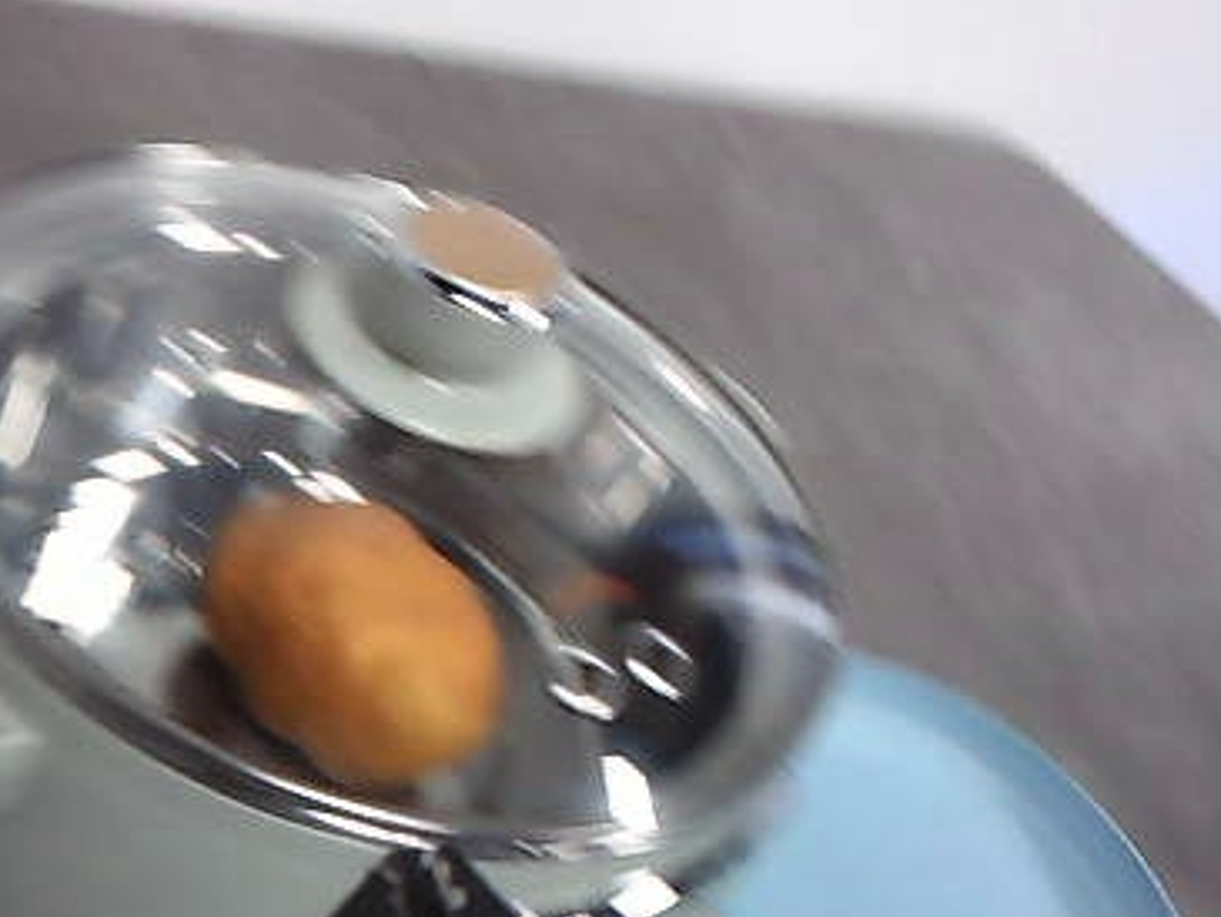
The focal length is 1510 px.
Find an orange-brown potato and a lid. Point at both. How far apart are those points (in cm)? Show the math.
Orange-brown potato: at (356, 640), depth: about 36.2 cm
Lid: at (155, 339), depth: about 41.3 cm
Offset across the image: about 9.8 cm
Depth offset = 41.3 - 36.2 = 5.1 cm
Total distance = sqrt(offset across the image^2 + depth offset^2) = sqrt(9.8^2 + 5.1^2) = 11.0 cm
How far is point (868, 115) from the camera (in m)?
1.076
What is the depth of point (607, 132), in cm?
89.7
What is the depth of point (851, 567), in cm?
65.1
